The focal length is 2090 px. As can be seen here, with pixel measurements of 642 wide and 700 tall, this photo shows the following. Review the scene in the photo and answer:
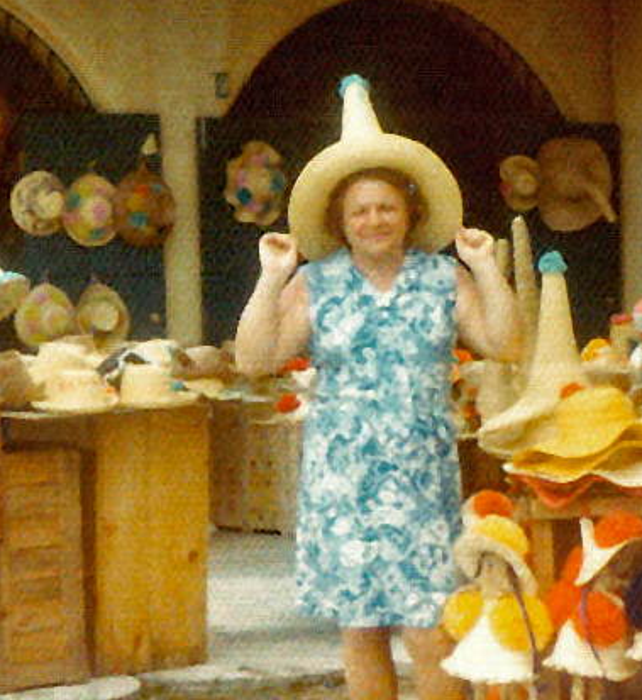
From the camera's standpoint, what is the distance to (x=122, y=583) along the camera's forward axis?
6486 mm

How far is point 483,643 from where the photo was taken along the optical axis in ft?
15.3

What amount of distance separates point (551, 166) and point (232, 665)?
5598mm

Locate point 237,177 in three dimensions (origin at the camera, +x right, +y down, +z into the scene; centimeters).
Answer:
(-42, -88, 1066)

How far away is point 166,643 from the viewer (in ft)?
21.6

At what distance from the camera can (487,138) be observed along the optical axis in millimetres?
11551

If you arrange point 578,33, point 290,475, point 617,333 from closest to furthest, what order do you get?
point 617,333
point 290,475
point 578,33

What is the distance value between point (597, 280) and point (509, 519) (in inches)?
286

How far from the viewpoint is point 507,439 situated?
4.97 metres

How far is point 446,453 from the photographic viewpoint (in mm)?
4949

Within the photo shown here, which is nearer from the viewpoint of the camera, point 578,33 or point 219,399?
point 219,399

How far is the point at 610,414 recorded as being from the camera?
15.4ft

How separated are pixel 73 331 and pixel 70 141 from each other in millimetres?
956

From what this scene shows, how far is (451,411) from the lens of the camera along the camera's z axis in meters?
5.01

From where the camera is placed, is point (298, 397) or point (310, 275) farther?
point (298, 397)

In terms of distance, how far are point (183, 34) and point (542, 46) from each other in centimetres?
228

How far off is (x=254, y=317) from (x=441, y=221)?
0.51 m

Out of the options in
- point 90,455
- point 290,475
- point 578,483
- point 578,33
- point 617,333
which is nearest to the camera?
point 578,483

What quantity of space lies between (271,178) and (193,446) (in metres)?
4.27

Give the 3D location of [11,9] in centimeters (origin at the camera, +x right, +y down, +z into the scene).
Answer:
(-154, -169, 1042)

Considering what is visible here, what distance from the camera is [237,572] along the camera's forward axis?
879 cm

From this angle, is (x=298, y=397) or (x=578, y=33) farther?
(x=578, y=33)

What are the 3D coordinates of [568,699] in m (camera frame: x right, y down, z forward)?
(0.58, 0.81, 4.85)
